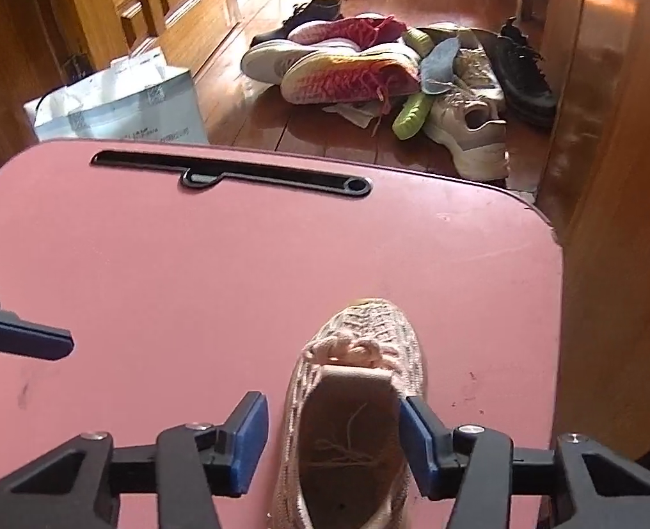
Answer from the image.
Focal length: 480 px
> whether the point at (369, 87) is farther from the viewer than the point at (631, 230)
(A) Yes
(B) No
A
> Camera distance of the point at (391, 11)?
(A) 55.9 inches
(B) 79.2 inches
A
> Say the depth of the point at (342, 179).
(A) 15.1 inches
(B) 37.3 inches
(C) 23.7 inches
(D) 9.6 inches
A
> Camera-to-point at (399, 161) range?
(A) 32.2 inches
(B) 262.7 inches
(C) 64.8 inches
(D) 130.5 inches
A
> How far is the point at (187, 157) from me, looking through this camera?
(A) 11.7 inches
(B) 34.8 inches
(C) 24.2 inches
(D) 16.8 inches
D
> What's the camera depth reading for the point at (486, 255)?
(A) 12.5 inches
(B) 7.7 inches
A
> Distance, the point at (399, 161) to the point at (187, 157)?
(A) 18.7 inches
(B) 55.5 inches
(C) 32.2 inches
(D) 10.9 inches
A
